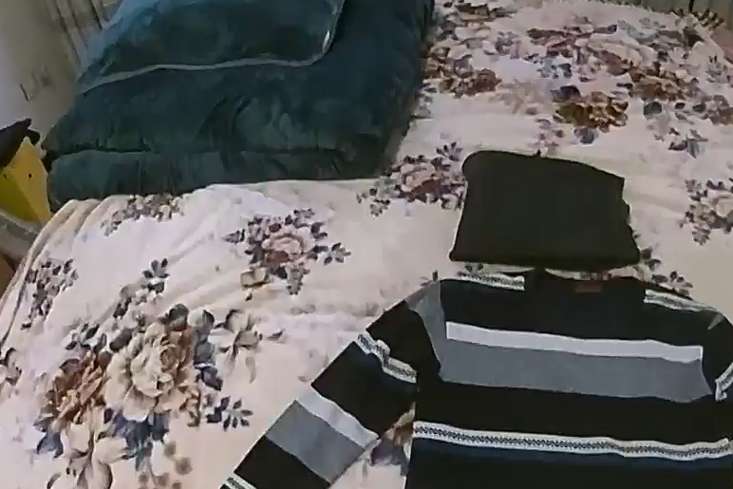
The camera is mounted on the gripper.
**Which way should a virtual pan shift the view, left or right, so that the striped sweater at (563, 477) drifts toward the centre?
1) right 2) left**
1

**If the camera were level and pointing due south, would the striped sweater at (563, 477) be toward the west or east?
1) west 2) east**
1

